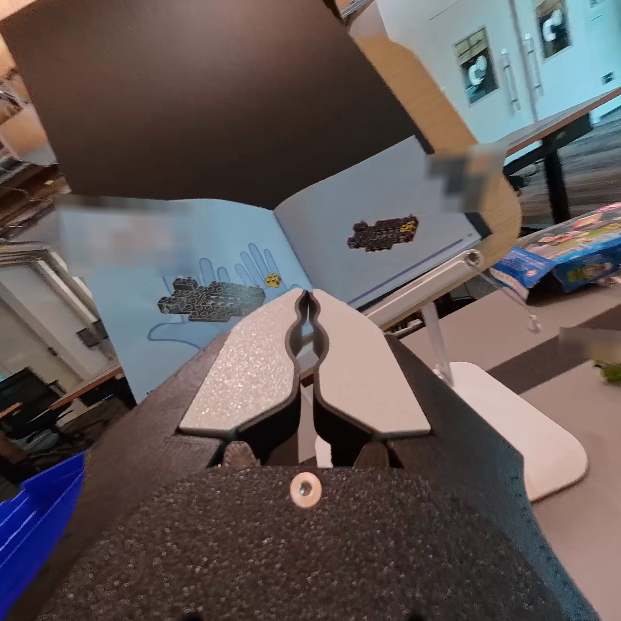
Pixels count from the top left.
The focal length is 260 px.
| the spot at <6, 305> distance from lens | 3.83 m |
| sensor-to-spot at <4, 277> distance | 3.70 m |
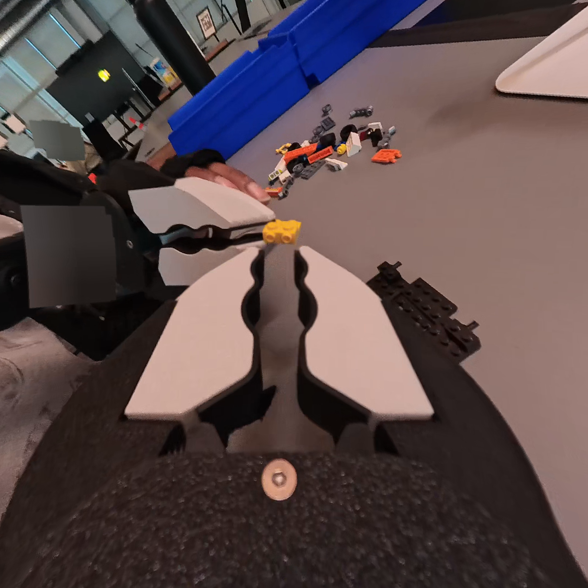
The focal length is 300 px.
| the spot at <128, 426> distance from lens | 0.06 m |
| sensor-to-spot at <270, 245> distance | 0.33 m |
